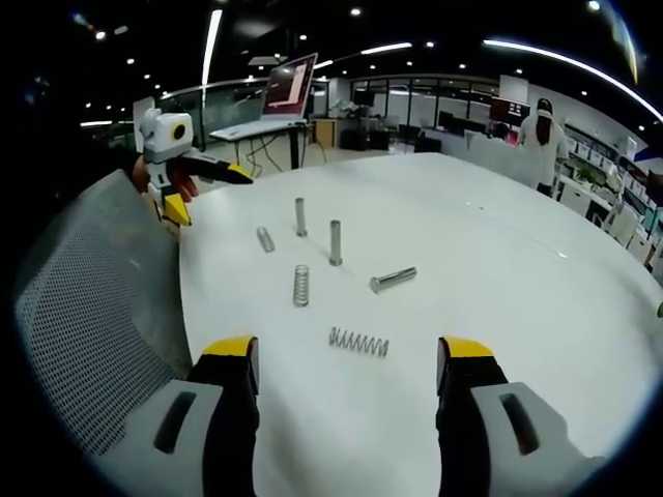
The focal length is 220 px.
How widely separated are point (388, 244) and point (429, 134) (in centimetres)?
438.5

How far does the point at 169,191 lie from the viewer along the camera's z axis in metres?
0.202

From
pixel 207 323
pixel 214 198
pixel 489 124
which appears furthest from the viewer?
pixel 489 124

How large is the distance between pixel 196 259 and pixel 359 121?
4650 mm

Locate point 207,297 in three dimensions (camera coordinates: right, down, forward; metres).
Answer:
(-0.159, 0.062, 0.224)

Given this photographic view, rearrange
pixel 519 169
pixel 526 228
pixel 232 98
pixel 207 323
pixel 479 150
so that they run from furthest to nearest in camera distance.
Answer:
1. pixel 232 98
2. pixel 479 150
3. pixel 519 169
4. pixel 526 228
5. pixel 207 323

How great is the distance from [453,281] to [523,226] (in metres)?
0.344

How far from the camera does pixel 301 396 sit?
141 millimetres

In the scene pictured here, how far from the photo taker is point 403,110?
417.8cm

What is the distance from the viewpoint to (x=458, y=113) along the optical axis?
3354 mm

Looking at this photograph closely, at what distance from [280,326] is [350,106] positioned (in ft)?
15.973

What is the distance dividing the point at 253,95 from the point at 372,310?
576.6 cm

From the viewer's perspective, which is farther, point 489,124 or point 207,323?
point 489,124

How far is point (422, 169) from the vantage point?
2.430 feet

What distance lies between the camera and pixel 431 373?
0.504 feet

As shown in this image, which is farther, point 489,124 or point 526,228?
point 489,124

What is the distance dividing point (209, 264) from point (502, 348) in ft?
1.255

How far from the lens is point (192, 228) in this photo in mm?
367

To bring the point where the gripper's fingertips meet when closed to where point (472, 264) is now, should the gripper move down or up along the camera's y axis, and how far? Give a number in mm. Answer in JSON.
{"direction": "up", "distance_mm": 35}

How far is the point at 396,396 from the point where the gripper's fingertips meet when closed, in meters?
0.071

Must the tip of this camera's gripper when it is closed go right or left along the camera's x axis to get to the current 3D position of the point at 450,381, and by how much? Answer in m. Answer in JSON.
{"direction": "right", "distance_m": 0.041}

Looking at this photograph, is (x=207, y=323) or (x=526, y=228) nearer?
(x=207, y=323)

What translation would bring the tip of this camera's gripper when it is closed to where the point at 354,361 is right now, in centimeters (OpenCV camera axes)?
(0.9, 3.7, 4.3)

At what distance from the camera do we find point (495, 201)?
514 millimetres

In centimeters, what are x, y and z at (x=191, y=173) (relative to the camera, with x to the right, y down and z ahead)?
(-23.0, -11.3, 26.9)

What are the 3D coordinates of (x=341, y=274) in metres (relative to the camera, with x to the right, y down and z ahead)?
(0.002, 0.035, 0.264)

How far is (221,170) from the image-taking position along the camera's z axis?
28.0 centimetres
